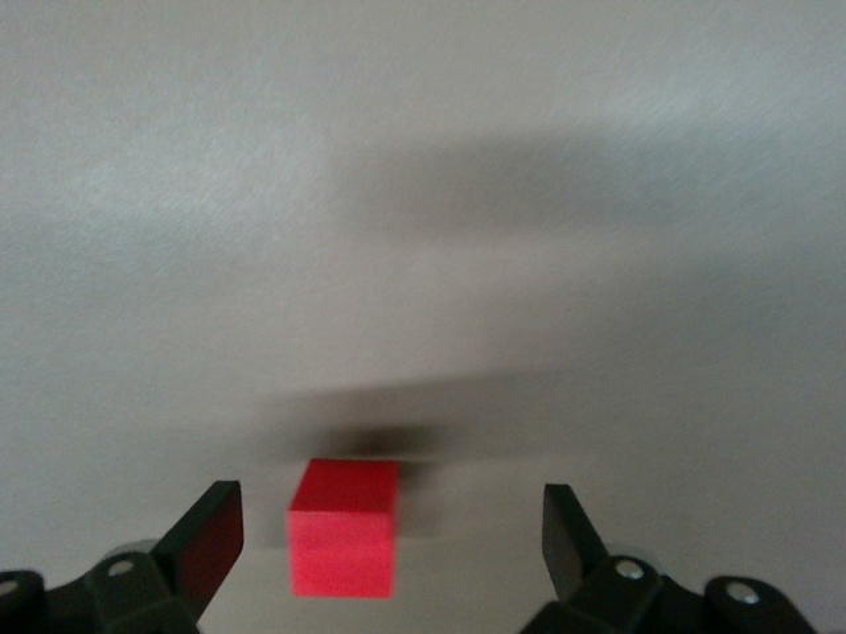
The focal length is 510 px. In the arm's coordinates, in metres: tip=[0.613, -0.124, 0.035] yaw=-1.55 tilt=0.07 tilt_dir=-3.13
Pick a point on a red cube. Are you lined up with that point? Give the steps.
Red cube: pixel (341, 511)
Where the gripper would land: (394, 516)
Offset right in the image ≈ -0.015 m
Offset up in the image ≈ 0.009 m
Image right, in the arm's axes = (cos(yaw), sin(yaw)) = (cos(-1.55), sin(-1.55)) = (0.021, -1.000)
Image up, in the arm's axes = (-sin(yaw), cos(yaw)) = (1.000, 0.021)
Move = offset right * image right + offset up * image up = -0.015 * (0.021, -1.000) + 0.009 * (1.000, 0.021) = (0.009, 0.015) m
New position = tip + move = (0.613, -0.124) + (0.009, 0.015) = (0.622, -0.109) m
Distance to move = sqrt(0.009^2 + 0.015^2) = 0.017 m
Lined up (within 0.02 m)? 0.017 < 0.02, so yes
